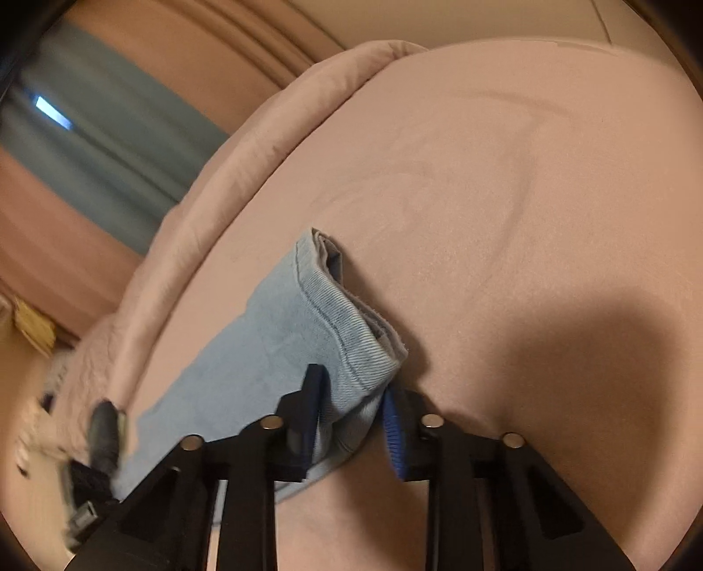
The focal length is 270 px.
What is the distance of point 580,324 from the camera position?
0.07 metres

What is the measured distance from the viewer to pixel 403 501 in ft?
0.28

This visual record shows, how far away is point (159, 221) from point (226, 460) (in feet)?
4.33

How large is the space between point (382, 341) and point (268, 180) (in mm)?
440

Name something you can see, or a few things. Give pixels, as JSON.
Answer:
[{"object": "pink bed", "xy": [505, 185]}]

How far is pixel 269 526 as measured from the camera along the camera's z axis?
4.2cm

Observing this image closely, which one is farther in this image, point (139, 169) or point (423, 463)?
point (139, 169)

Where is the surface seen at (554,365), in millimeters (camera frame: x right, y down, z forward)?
(73, 24, 76)

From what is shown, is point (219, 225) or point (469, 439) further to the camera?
point (219, 225)

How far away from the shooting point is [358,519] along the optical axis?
93 mm

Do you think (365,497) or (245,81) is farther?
(245,81)

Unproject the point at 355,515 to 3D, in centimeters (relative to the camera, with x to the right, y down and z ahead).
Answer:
(0.2, 9.8, 9.5)

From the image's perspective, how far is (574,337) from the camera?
0.07m

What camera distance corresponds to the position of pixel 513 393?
8.2 centimetres

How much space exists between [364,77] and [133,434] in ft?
2.88

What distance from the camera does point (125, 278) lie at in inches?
39.78

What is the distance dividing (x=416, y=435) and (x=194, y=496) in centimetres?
6.5

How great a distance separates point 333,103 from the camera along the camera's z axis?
0.43 metres
